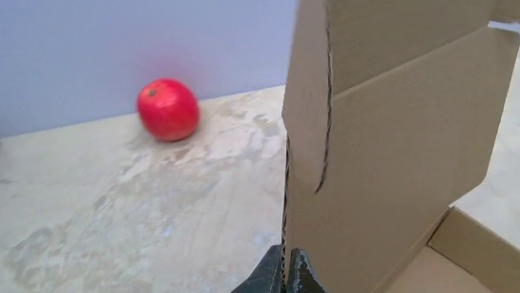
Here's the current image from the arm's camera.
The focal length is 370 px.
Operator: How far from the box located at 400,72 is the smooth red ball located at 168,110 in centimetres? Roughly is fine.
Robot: 36 cm
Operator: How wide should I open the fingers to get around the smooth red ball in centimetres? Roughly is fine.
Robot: 7 cm
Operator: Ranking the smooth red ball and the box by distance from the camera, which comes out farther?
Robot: the smooth red ball
